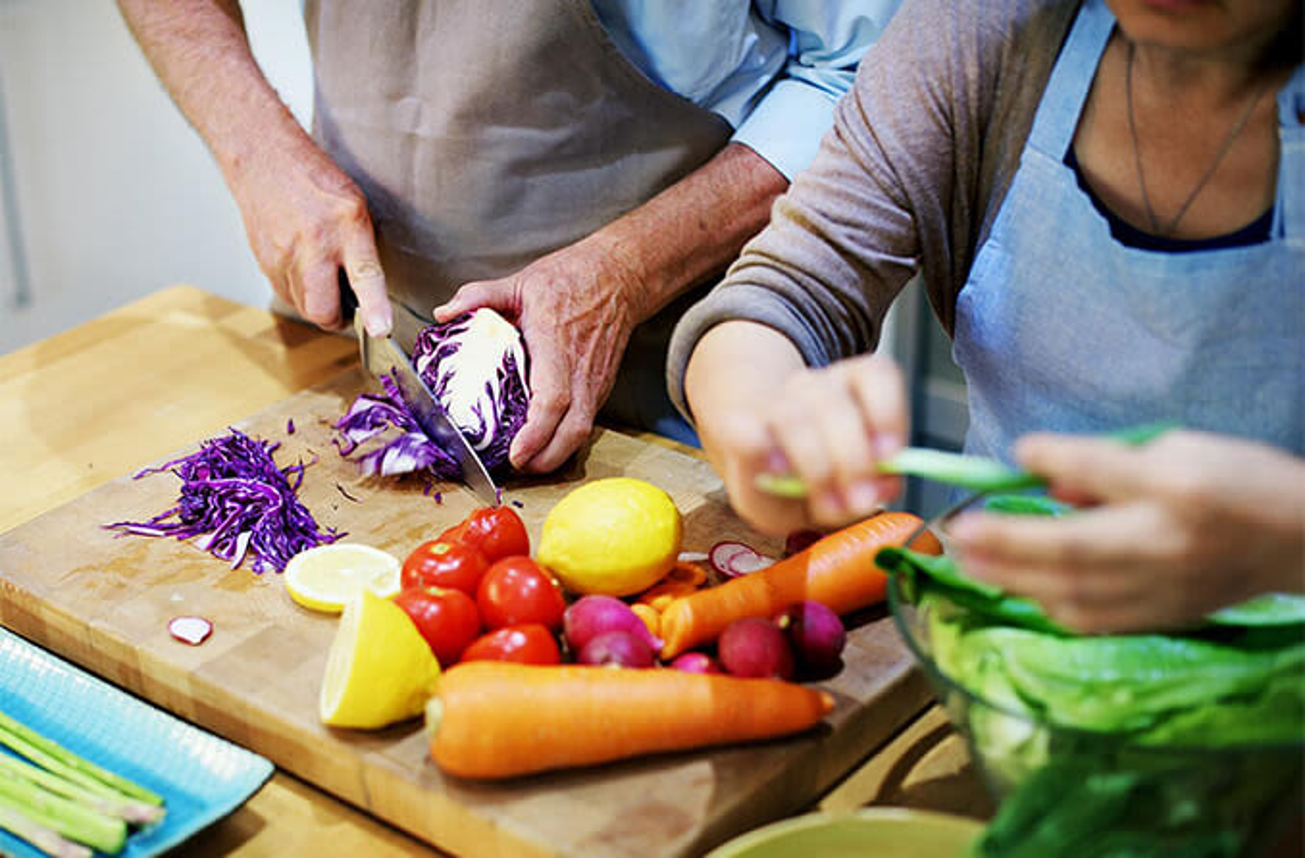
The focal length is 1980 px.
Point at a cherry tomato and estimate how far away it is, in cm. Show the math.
Position in the image: (514, 645)
Endpoints: (462, 653), (557, 643)
Size in the image = √((557 − 462)² + (653 − 643)²) = 96 px
Physical size ≈ 5.1 cm
Depth = focal length × physical size ÷ size in the image = 1980 × 5.1 ÷ 96 = 105.2 cm
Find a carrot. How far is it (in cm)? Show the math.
Position in the image: (599, 716)
Endpoints: (426, 724), (830, 705)
Size in the image = √((830 − 426)² + (724 − 705)²) = 404 px
Physical size ≈ 20.8 cm
Depth = focal length × physical size ÷ size in the image = 1980 × 20.8 ÷ 404 = 101.9 cm
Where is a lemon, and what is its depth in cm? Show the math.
Position in the image: (611, 537)
Endpoints: (539, 553), (680, 522)
Size in the image = √((680 − 539)² + (553 − 522)²) = 144 px
Physical size ≈ 8.4 cm
Depth = focal length × physical size ÷ size in the image = 1980 × 8.4 ÷ 144 = 115.5 cm
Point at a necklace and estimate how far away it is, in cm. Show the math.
Position in the image: (1203, 176)
Endpoints: (1132, 43), (1173, 233)
Size in the image = √((1173 − 1132)² + (233 − 43)²) = 194 px
Physical size ≈ 10.7 cm
Depth = focal length × physical size ÷ size in the image = 1980 × 10.7 ÷ 194 = 109.2 cm
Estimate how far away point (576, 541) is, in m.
1.146
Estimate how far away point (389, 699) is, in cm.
104.3
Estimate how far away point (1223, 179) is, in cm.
106.4
